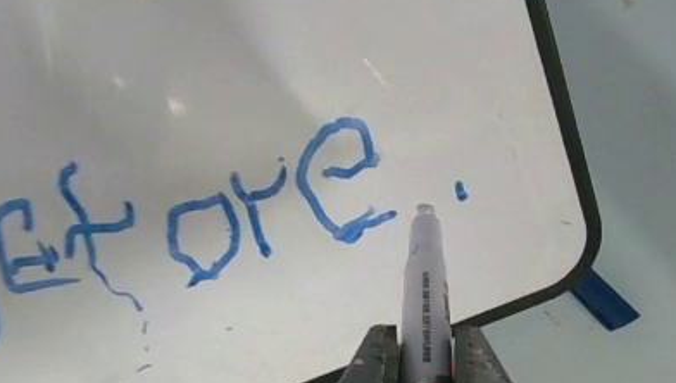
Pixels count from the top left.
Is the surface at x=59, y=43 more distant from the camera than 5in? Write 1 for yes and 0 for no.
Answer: 1
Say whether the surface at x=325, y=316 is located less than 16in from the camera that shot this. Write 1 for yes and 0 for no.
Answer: 1
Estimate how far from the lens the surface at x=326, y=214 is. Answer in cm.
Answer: 26.6cm.
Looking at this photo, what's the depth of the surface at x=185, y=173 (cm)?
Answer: 25.4cm.
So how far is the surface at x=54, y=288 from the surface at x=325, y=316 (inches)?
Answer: 3.7in.
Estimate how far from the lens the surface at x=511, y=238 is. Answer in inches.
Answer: 10.9in.
